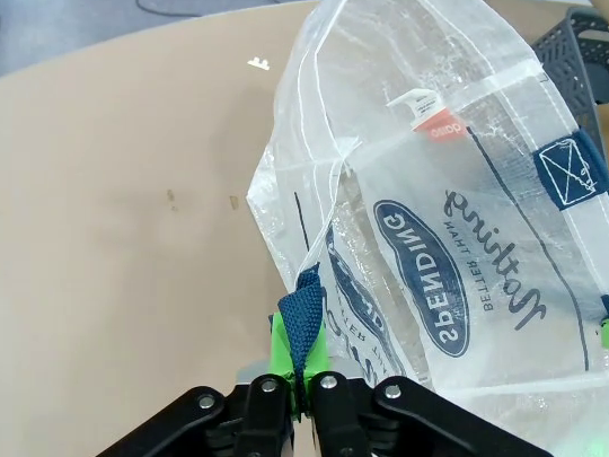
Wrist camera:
Of the spot at (331, 431) and the spot at (115, 360), the one with the larger depth is the spot at (115, 360).
Comparing the spot at (47, 260) with the spot at (89, 0), the nearer to the camera is the spot at (47, 260).
As far as I can tell, the spot at (178, 405) is 9.7 cm from the camera.
Along the camera's viewing axis, the spot at (125, 324) is 35.3 cm out.
The z-distance from the camera to the spot at (190, 142) is 36.5 cm.
